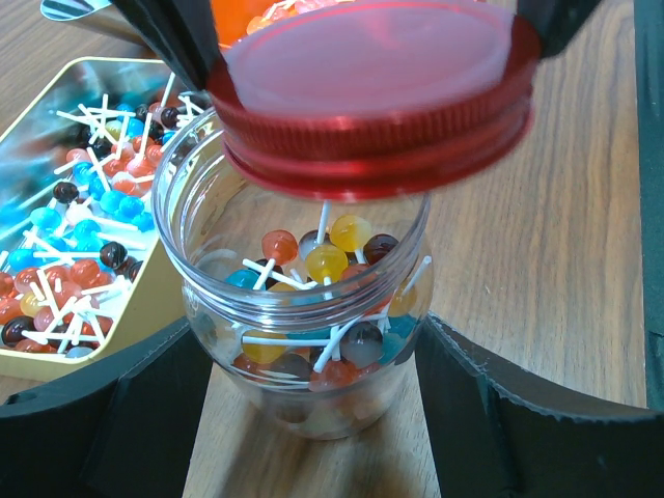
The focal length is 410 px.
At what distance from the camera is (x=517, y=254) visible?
0.222m

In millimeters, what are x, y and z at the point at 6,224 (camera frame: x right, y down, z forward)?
(-197, -16, 237)

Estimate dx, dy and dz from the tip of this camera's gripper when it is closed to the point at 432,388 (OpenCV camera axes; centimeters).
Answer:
(3.7, 1.7, -2.6)

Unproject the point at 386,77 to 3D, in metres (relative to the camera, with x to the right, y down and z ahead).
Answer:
(0.008, -0.030, 0.069)

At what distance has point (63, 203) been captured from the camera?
0.809ft

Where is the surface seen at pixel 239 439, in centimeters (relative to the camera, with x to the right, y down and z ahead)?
(-4.4, 8.2, 17.7)

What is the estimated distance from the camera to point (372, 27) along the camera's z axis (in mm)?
82

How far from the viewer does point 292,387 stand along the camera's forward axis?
10.0 cm

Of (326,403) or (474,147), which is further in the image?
(326,403)

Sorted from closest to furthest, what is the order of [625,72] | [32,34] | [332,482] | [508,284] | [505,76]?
[505,76]
[332,482]
[508,284]
[625,72]
[32,34]

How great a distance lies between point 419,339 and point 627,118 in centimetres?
25.5

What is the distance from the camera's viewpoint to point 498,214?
239 millimetres

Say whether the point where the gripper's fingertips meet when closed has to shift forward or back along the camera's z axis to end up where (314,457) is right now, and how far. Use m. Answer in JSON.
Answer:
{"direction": "forward", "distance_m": 0.024}

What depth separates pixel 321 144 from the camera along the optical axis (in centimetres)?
6.4

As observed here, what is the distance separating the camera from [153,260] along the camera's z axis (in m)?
0.175

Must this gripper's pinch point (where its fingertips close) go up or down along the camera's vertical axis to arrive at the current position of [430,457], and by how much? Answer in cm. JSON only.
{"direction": "down", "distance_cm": 6.2}

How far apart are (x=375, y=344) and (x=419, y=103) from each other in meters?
0.059

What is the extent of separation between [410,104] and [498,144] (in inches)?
0.78

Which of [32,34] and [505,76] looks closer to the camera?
[505,76]

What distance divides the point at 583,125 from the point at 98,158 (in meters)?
0.330

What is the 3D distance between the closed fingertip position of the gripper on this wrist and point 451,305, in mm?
89

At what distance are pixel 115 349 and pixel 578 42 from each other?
397mm

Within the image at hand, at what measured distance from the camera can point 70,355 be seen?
0.174 meters

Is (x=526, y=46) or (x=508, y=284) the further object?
(x=508, y=284)

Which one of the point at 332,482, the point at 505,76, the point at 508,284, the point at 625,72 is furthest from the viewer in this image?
the point at 625,72

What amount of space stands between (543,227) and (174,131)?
241 mm

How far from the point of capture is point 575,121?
0.917 feet
